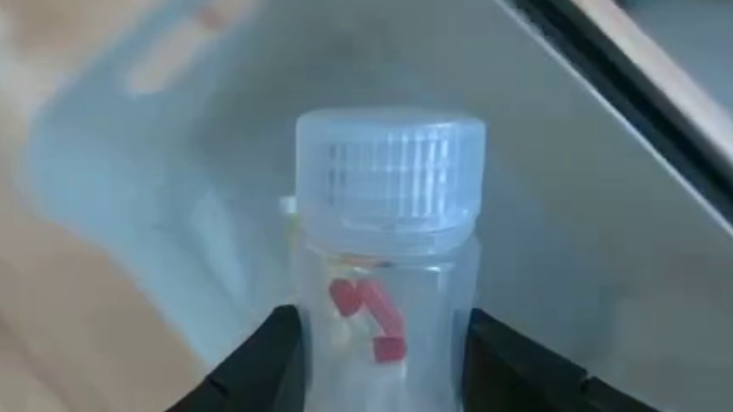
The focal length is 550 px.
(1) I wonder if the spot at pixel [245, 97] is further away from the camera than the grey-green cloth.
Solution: not in the image
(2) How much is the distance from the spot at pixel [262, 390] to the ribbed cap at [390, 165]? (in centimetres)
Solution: 3.7 cm
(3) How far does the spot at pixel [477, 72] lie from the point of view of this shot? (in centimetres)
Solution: 19.9 cm
